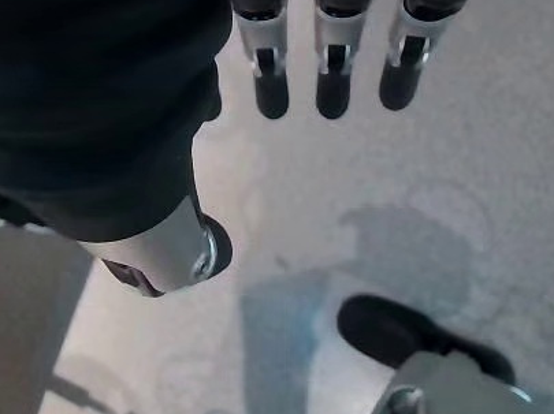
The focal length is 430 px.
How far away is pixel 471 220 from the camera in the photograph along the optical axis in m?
0.479

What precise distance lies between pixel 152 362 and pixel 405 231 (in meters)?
0.350

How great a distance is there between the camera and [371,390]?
1.571 ft

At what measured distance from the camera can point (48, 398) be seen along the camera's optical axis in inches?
22.48

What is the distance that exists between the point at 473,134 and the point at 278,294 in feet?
0.967

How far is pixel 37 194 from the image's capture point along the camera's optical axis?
0.233 feet

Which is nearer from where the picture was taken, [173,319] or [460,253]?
[460,253]

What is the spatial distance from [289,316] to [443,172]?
24.7 centimetres

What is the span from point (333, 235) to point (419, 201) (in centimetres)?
10.7

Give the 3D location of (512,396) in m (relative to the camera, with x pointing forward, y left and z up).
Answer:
(0.285, -0.156, -0.126)

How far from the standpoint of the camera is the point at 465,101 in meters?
0.499

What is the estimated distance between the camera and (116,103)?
0.194ft

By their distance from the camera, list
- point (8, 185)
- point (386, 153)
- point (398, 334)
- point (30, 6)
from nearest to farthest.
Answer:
point (30, 6), point (8, 185), point (398, 334), point (386, 153)

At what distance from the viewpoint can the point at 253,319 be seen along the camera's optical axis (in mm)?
523

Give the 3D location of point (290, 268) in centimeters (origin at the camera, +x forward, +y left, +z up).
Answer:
(52.2, -1.6, -7.5)

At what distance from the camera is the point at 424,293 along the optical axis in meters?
0.481

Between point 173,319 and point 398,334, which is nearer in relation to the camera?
point 398,334

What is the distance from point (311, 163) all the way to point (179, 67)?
47.5cm

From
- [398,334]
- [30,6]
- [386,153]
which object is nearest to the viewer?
[30,6]

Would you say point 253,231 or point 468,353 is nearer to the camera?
point 468,353

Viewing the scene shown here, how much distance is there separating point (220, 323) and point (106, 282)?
6.68 inches

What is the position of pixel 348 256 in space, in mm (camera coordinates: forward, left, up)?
(507, -84, -58)

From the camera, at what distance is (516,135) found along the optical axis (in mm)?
479
